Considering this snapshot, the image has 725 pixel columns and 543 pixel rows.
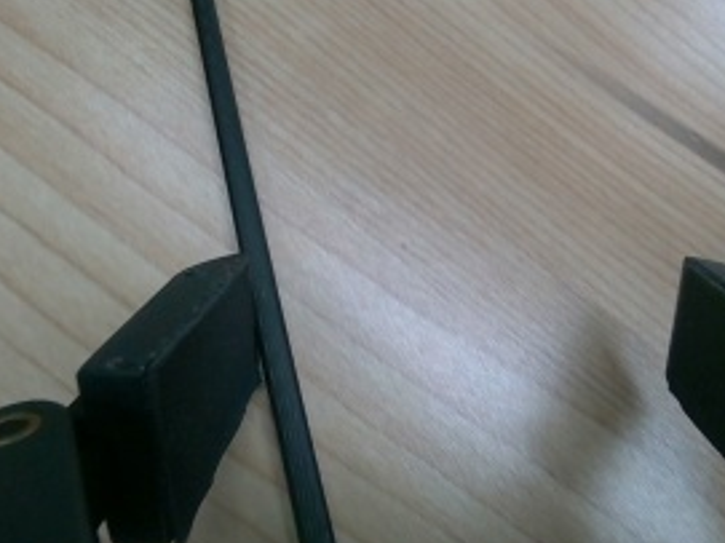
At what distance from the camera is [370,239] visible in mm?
114

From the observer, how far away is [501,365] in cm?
10.7

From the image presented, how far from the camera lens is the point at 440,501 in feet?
0.325

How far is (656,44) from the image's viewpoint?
0.133m

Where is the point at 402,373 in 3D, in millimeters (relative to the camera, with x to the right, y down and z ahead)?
(8, 18, 106)

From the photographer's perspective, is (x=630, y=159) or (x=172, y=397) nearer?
(x=172, y=397)

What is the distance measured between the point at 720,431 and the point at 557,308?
1.51 inches

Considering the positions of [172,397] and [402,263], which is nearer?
[172,397]

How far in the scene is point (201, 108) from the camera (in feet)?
0.400

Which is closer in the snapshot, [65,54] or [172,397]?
[172,397]

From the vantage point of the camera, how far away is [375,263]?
11.3 centimetres

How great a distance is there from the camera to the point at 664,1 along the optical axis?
0.450 feet

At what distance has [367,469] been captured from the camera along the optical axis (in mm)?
101

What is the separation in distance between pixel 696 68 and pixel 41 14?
148 millimetres

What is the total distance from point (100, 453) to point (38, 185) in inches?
2.79

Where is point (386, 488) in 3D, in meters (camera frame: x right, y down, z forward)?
(0.004, 0.037, 0.100)

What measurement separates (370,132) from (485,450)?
0.220 ft

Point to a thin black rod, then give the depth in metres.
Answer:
(247,231), 0.113 metres
